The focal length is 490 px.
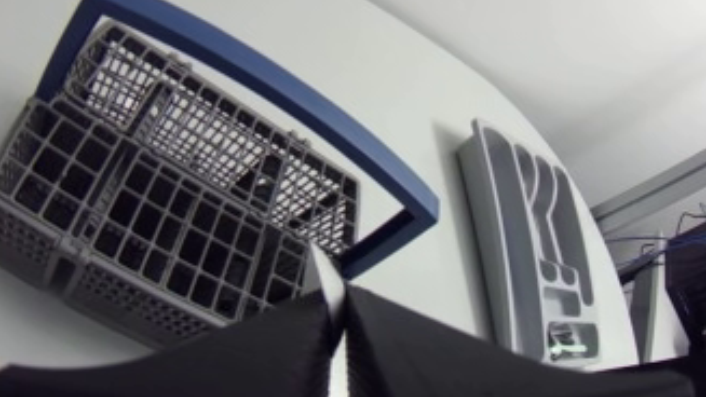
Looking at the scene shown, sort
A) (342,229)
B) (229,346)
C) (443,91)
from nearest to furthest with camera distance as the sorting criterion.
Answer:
1. (229,346)
2. (342,229)
3. (443,91)

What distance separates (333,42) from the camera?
640mm

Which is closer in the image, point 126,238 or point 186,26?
point 186,26

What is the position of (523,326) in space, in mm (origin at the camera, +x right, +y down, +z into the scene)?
(234, 178, 631)

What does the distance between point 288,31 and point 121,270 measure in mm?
440

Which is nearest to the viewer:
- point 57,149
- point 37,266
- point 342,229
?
point 57,149

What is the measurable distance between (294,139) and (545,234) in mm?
575

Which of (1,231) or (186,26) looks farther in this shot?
(1,231)

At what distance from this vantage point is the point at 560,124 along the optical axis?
1.090 meters

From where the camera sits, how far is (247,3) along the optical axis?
560mm

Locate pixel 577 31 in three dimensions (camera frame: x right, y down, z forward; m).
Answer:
(0.435, -0.316, 0.833)

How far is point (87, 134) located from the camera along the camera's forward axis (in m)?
0.240

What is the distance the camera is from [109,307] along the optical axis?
0.919ft

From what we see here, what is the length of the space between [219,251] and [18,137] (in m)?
0.132

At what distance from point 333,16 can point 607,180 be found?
1.050 m

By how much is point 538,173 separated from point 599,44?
0.344 meters

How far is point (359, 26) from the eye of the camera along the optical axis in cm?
70.1

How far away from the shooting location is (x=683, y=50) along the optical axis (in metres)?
0.861

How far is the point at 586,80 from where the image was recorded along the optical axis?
3.136 feet

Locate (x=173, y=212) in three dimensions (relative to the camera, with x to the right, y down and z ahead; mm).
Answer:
(-103, 9, 270)

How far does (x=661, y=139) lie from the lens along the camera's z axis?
115.0 centimetres

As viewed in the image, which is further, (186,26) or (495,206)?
(495,206)

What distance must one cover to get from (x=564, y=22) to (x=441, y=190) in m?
0.452
